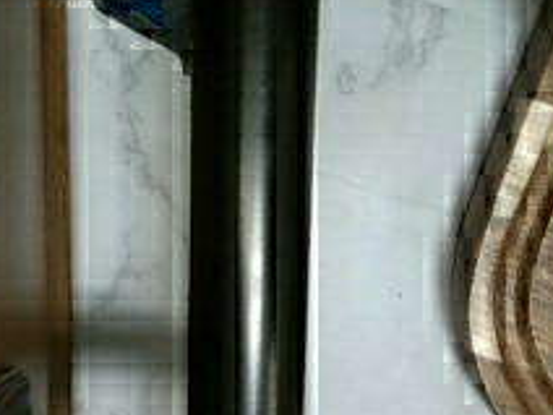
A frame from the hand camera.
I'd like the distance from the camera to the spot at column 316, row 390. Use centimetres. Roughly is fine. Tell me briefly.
Close to 22 cm.
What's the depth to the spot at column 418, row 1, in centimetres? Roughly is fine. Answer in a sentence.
The spot at column 418, row 1 sits about 21 cm away.
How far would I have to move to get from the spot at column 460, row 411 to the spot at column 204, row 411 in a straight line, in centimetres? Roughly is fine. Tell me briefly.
11 cm
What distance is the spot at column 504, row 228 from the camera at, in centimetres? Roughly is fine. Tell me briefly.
About 20 cm.
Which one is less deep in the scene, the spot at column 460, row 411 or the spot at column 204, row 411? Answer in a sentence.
The nearer one is the spot at column 204, row 411.
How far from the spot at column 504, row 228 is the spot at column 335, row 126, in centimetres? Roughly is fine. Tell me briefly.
Looks like 5 cm.
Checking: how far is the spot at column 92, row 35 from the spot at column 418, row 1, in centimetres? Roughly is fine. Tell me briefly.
Just about 8 cm.
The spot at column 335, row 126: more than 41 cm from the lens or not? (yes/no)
no
